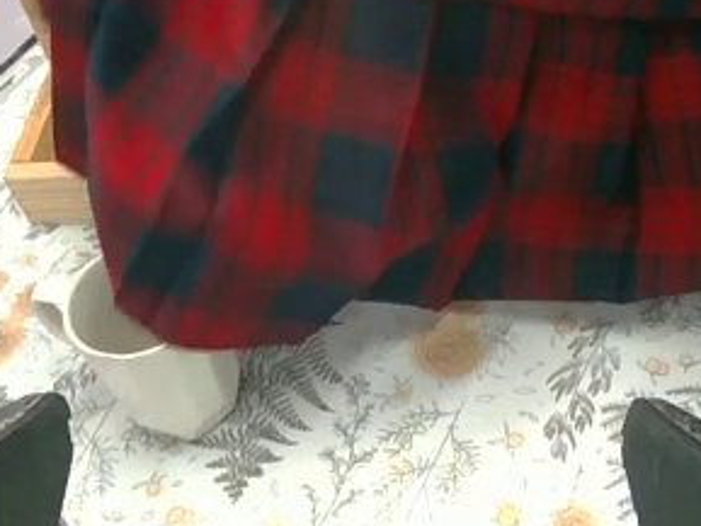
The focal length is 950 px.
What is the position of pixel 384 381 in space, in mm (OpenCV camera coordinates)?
(21, 75, 598)

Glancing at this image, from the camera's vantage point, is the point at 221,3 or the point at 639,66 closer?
the point at 221,3

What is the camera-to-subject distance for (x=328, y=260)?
1.609ft

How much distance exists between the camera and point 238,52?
453mm

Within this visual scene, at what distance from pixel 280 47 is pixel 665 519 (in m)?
0.371

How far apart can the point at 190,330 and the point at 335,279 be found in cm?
8.1

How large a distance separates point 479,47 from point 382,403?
0.224 metres

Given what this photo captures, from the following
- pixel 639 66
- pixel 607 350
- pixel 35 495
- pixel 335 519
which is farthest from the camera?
pixel 607 350

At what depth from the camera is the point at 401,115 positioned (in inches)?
19.01

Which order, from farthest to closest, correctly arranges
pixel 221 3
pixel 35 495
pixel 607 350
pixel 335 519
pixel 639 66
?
pixel 607 350
pixel 335 519
pixel 639 66
pixel 221 3
pixel 35 495

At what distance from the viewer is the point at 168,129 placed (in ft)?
1.501

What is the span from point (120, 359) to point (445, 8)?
0.804 ft

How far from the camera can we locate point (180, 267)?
0.479m

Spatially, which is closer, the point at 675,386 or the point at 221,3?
the point at 221,3

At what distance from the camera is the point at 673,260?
21.88 inches

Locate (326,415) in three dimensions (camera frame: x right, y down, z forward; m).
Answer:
(-0.015, 0.095, 0.588)

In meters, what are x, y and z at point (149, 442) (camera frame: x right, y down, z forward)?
(-0.126, 0.113, 0.594)

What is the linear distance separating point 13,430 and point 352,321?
507 mm

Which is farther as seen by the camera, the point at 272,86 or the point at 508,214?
the point at 508,214

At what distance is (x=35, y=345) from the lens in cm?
65.6

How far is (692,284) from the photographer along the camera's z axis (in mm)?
559

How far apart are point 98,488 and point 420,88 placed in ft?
1.012

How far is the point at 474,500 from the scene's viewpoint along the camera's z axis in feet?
1.769
